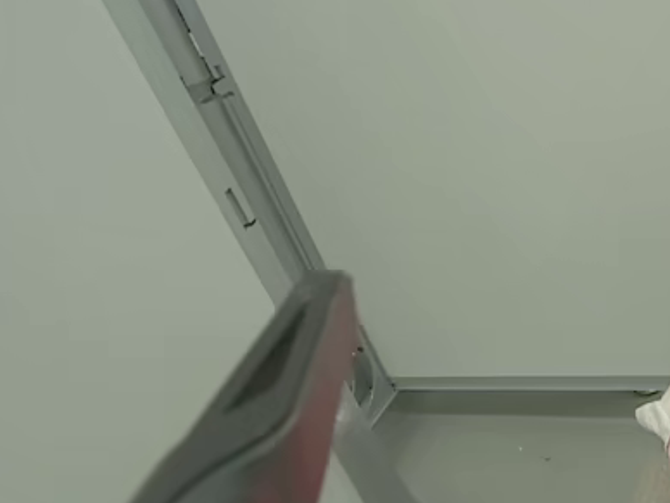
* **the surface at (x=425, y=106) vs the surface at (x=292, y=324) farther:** surface at (x=425, y=106)
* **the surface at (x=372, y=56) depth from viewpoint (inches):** 32.6
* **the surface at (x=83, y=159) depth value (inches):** 23.0
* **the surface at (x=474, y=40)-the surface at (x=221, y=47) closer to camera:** surface at (x=474, y=40)
